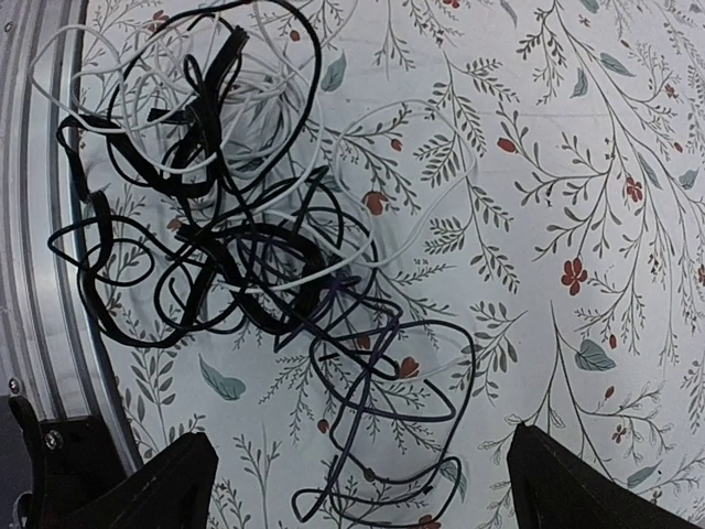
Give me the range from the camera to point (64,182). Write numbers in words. seven inches
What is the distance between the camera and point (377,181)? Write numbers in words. seven inches
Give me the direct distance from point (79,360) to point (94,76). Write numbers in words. seven inches
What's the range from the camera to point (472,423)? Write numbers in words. seven inches
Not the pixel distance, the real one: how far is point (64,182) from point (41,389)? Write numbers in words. five inches
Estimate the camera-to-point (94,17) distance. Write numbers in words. seven inches
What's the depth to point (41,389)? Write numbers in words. six inches
